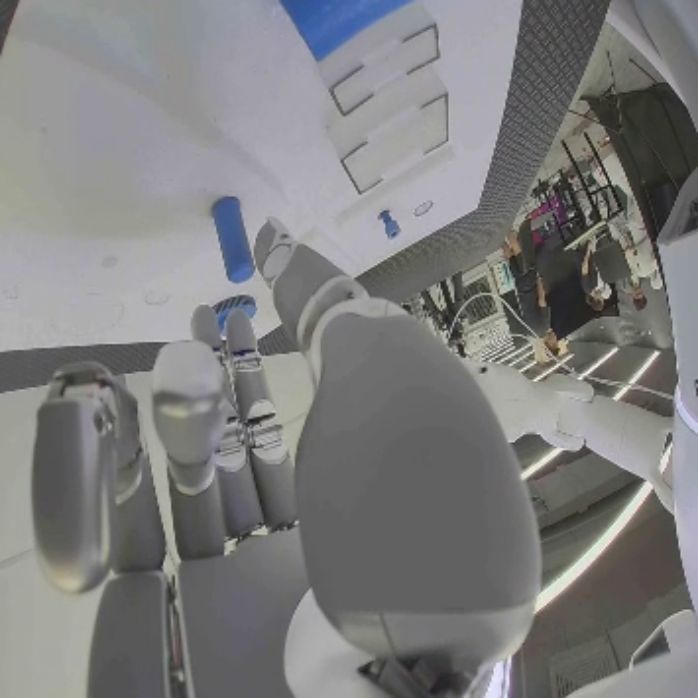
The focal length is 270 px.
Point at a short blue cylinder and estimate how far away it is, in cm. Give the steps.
Position in the image: (229, 223)
Edge pixels: (223, 197), (243, 281)
Apparent size = √((243 − 223)² + (281 − 197)²) = 86 px
Physical size ≈ 4.4 cm
Depth = focal length × physical size ÷ apparent size = 270 × 4.4 ÷ 86 = 13.8 cm
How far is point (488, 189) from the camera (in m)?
0.255
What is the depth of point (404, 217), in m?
0.245
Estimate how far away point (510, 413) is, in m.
0.365
